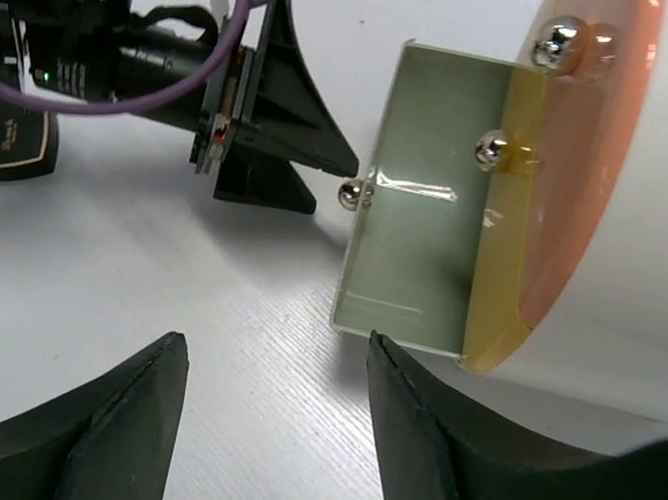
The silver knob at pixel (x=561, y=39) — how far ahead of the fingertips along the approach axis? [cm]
Roughly 12.8 centimetres.
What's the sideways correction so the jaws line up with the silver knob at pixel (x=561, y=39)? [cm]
Right: 11.0 centimetres.
